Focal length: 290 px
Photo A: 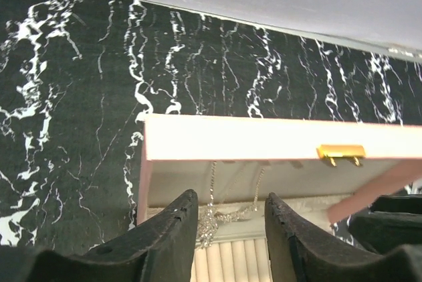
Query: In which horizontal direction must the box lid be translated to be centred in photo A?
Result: Left
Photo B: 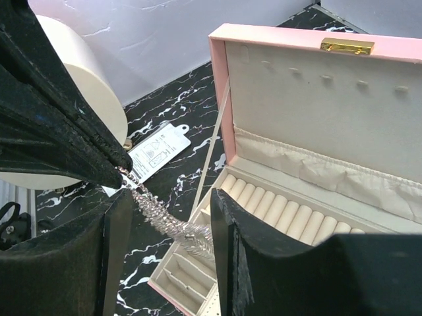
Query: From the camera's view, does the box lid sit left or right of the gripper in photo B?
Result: Right
